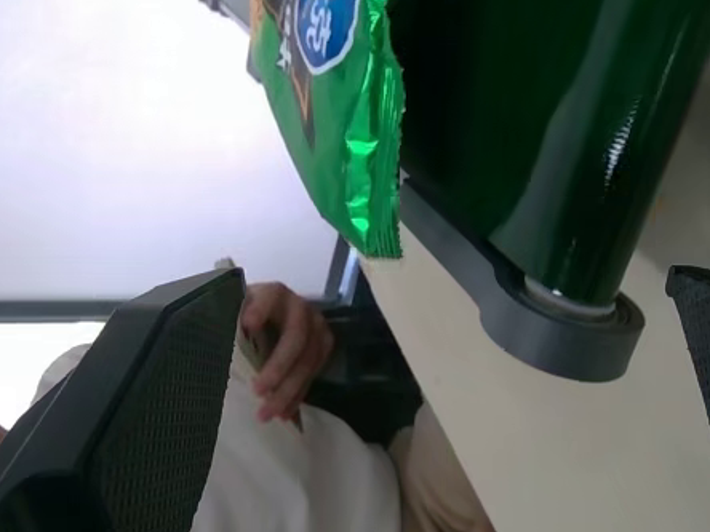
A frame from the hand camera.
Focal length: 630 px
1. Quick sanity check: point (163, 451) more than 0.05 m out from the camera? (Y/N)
Y
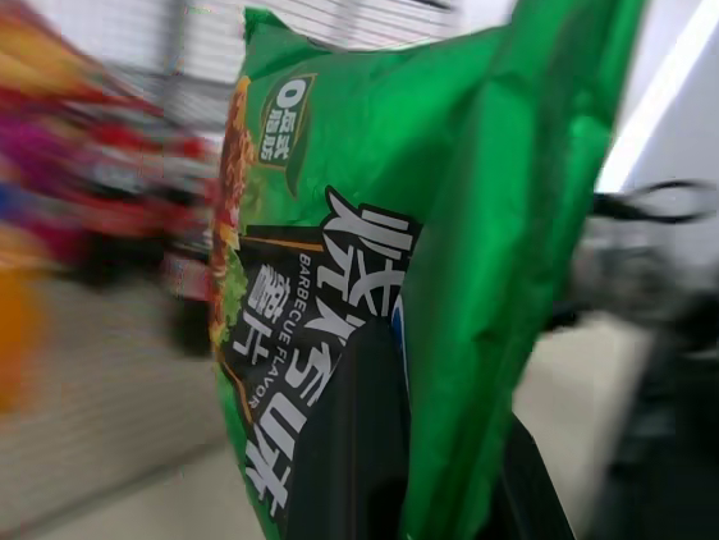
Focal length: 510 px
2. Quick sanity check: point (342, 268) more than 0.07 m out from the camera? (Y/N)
Y
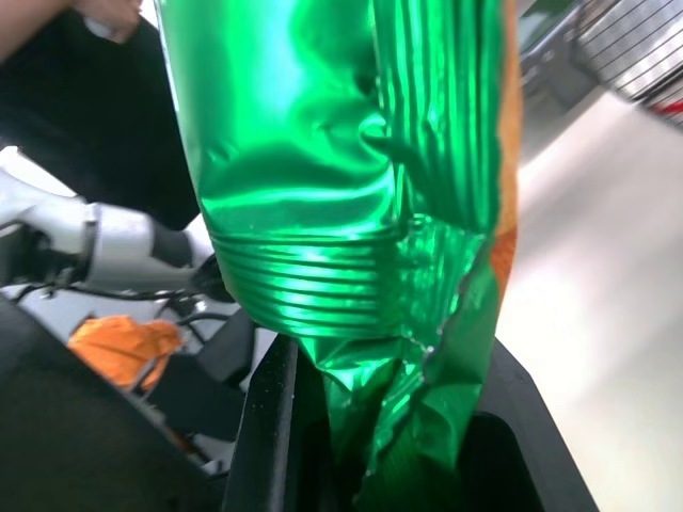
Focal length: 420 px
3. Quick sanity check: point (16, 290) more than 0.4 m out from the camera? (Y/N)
N
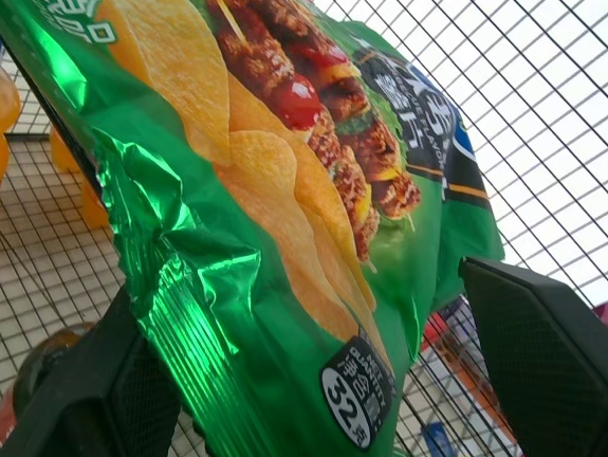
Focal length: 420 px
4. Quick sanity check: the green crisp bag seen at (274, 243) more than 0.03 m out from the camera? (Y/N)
Y
